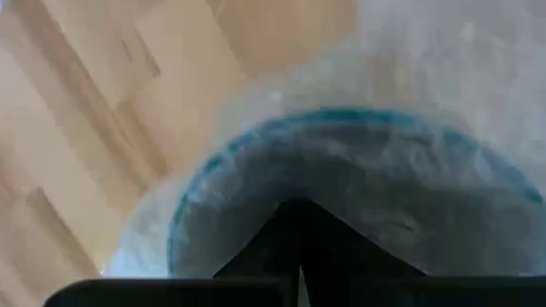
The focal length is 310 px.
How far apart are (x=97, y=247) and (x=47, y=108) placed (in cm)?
9.6

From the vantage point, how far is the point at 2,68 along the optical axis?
189 mm

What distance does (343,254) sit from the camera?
0.066 metres

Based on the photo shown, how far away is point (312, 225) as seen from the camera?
84 millimetres

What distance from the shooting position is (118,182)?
0.189m

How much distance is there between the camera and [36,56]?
18.1 cm

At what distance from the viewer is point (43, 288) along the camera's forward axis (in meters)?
0.237

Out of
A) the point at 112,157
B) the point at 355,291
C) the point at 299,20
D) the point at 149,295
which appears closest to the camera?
the point at 149,295

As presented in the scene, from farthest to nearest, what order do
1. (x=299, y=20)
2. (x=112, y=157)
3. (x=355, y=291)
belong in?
(x=112, y=157) > (x=299, y=20) > (x=355, y=291)

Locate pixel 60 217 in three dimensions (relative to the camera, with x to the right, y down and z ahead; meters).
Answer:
(-0.148, 0.044, 0.213)

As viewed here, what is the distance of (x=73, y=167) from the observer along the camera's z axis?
197mm

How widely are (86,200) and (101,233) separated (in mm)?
25

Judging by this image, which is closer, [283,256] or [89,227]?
[283,256]

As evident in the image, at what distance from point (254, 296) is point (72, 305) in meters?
0.021

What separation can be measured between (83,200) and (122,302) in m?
0.201

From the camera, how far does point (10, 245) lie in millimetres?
232

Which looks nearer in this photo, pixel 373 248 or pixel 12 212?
pixel 373 248

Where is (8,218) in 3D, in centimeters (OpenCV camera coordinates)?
(-19.5, 4.8, 22.4)

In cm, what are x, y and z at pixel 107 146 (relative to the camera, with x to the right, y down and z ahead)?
(-9.8, -0.4, 18.2)

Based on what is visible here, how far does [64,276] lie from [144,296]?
25.3cm

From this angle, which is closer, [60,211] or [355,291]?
[355,291]

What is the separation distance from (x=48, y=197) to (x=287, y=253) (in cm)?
21.3

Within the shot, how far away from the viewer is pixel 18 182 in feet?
0.697
